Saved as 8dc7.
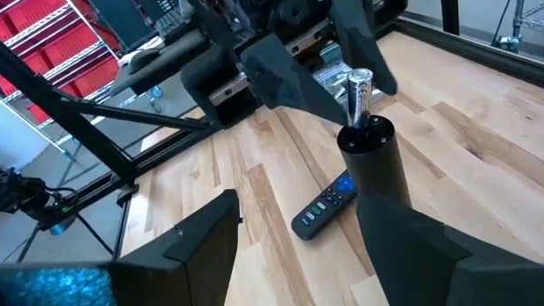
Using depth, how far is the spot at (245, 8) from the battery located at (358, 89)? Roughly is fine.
9 centimetres
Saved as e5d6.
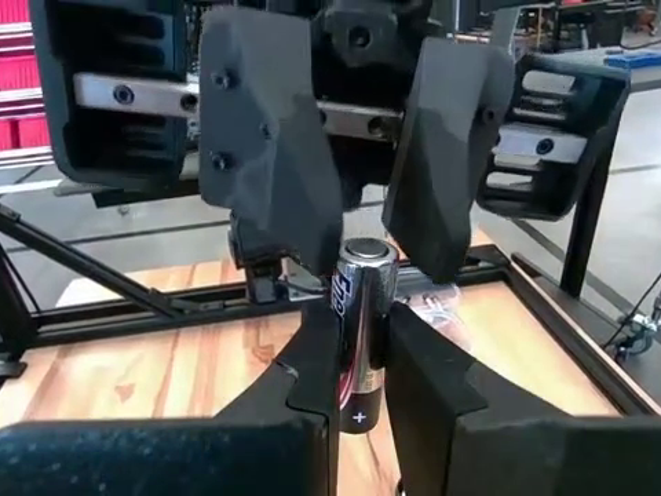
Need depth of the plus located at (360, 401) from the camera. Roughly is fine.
11 centimetres
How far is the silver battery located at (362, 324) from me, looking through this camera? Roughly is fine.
10 centimetres
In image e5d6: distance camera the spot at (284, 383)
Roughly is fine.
7 centimetres
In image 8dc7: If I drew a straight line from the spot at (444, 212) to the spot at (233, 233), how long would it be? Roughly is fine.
33 centimetres
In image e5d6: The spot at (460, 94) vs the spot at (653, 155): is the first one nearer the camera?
yes
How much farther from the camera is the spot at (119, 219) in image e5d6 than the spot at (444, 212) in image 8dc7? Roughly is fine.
257 centimetres
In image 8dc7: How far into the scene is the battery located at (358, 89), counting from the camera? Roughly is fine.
15 centimetres
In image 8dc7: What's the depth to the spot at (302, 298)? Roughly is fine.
34 centimetres
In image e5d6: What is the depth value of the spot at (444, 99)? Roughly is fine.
13 centimetres
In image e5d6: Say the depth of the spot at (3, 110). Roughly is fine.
276 centimetres
